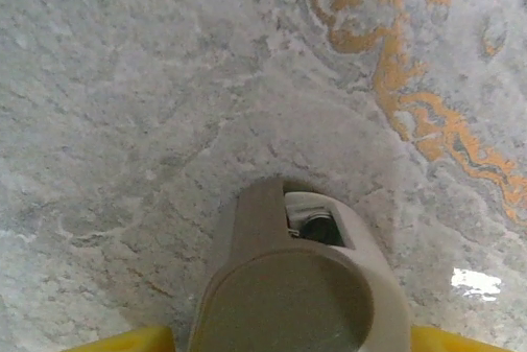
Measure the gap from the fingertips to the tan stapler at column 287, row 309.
The gap is 3.8 centimetres.
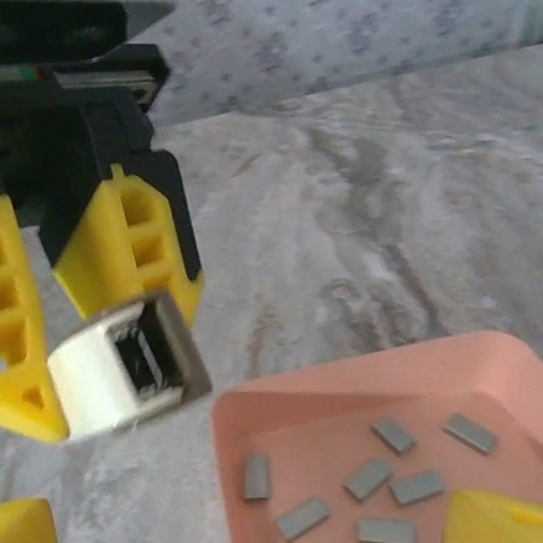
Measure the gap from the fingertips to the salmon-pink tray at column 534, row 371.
The gap is 26.6 centimetres.
